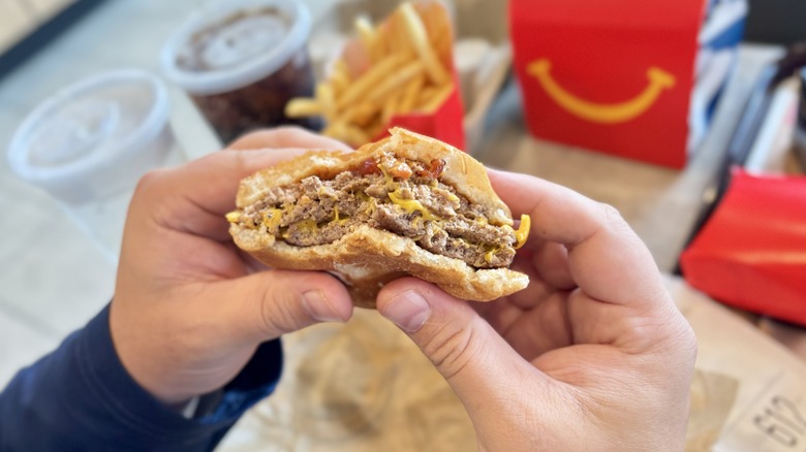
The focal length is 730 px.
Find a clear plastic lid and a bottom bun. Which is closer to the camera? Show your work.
Clear plastic lid: pixel (93, 135), depth ≈ 40.0 cm
Bottom bun: pixel (382, 264), depth ≈ 24.1 cm
Compare the depths: 24.1 < 40.0
Answer: bottom bun
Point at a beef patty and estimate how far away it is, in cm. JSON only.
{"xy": [383, 208], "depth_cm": 22.7}
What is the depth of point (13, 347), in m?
0.462
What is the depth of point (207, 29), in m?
0.467
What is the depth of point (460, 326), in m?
0.242
